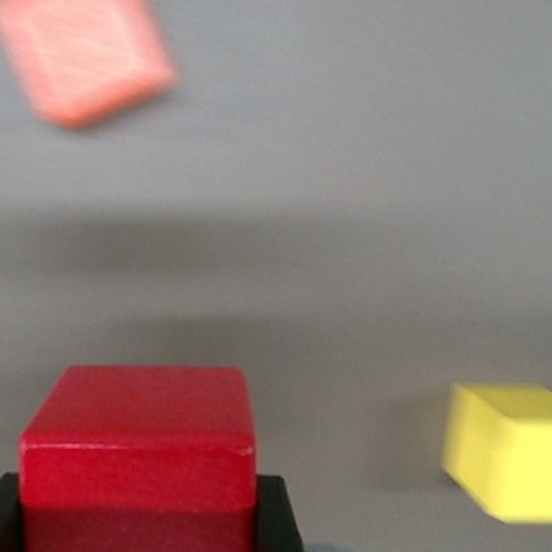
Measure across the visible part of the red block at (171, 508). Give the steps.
Real span: about 4.9 cm
Edges: (23, 508), (255, 508)
Apparent span = 255 - 23 = 232 px
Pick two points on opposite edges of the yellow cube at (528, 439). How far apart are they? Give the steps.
Real span: about 7.1 cm
Edges: (518, 523), (536, 386)
Apparent span = sqrt((536 - 518)^2 + (523 - 386)^2) = 138 px
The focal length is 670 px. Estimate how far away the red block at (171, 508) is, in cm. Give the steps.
Distance = focal length * real span / apparent span = 670 * 4.9 / 232 = 14.2 cm
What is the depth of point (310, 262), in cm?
32.4
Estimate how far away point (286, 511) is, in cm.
13.8
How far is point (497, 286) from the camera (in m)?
0.336
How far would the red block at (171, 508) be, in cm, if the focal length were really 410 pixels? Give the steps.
Distance = focal length * real span / apparent span = 410 * 4.9 / 232 = 8.7 cm
